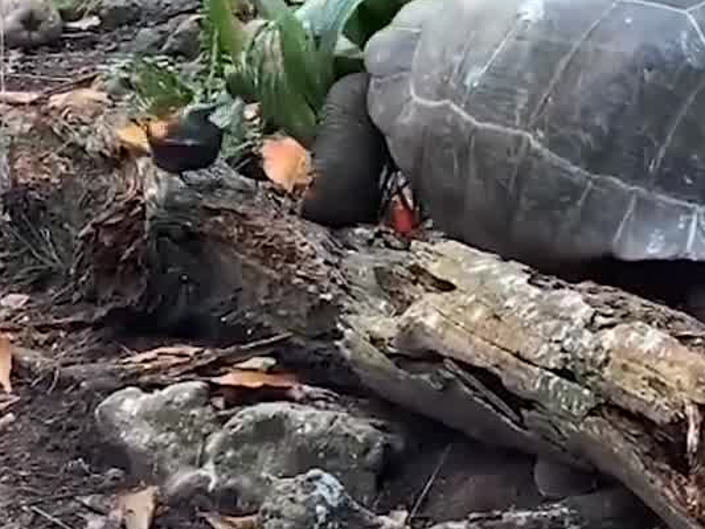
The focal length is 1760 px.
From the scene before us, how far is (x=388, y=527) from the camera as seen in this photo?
1.75 metres

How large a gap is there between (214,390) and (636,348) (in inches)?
24.5

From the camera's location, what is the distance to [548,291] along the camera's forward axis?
1.87 metres

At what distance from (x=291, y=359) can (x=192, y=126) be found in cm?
43

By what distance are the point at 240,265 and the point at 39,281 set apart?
0.42m

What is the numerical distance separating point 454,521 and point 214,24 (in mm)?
1247

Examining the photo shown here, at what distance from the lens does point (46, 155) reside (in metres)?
2.62

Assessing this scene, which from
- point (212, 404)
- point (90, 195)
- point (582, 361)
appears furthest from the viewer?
point (90, 195)

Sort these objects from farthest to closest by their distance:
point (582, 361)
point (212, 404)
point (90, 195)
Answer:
point (90, 195)
point (212, 404)
point (582, 361)

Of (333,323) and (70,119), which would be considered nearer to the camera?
(333,323)

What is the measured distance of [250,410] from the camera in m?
2.01

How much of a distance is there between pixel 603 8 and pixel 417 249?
46 centimetres

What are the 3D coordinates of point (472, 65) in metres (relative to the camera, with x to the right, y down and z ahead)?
(0.16, -0.27, 2.39)

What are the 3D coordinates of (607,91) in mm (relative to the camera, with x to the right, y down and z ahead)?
(324, -219, 2230)

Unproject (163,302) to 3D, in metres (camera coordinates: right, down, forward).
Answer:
(-0.25, 0.05, 2.37)

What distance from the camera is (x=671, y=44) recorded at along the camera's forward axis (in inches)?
87.6

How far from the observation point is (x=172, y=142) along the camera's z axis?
241 cm

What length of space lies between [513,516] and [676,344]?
23 centimetres

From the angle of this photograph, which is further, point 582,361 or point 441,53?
point 441,53

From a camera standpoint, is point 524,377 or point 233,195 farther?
point 233,195

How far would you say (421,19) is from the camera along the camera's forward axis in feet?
8.55

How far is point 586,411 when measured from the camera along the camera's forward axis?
1.72 metres

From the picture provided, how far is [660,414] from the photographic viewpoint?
164cm
